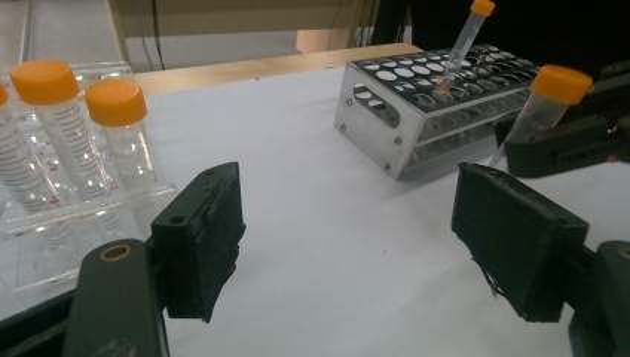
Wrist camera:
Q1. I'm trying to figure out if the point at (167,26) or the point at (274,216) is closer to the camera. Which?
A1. The point at (274,216)

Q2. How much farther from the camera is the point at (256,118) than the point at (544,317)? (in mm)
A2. 276 mm

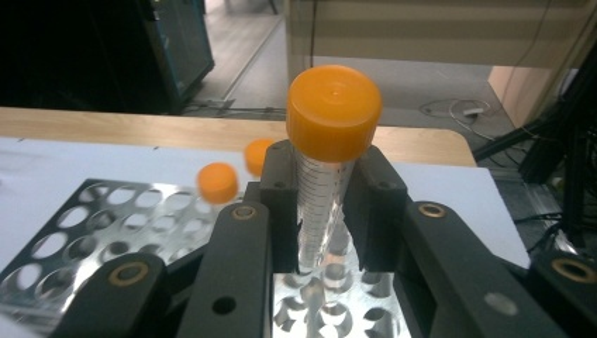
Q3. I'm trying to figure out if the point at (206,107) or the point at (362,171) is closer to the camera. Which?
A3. The point at (362,171)

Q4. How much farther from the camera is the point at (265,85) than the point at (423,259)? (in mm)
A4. 1898 mm

